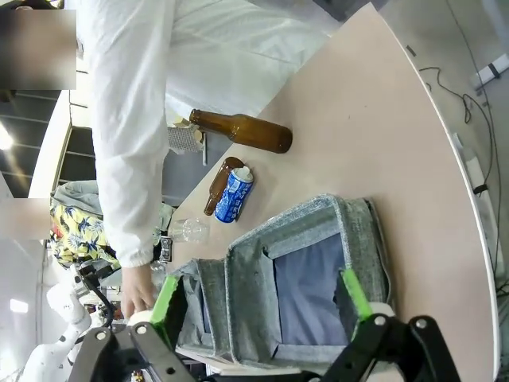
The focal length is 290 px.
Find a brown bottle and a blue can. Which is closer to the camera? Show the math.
Brown bottle: at (246, 130), depth ≈ 49.1 cm
Blue can: at (239, 185), depth ≈ 61.9 cm
Comparison: 49.1 < 61.9
Closer to the camera: brown bottle
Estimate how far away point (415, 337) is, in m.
0.082
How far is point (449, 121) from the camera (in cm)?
102.6
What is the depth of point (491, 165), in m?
0.847
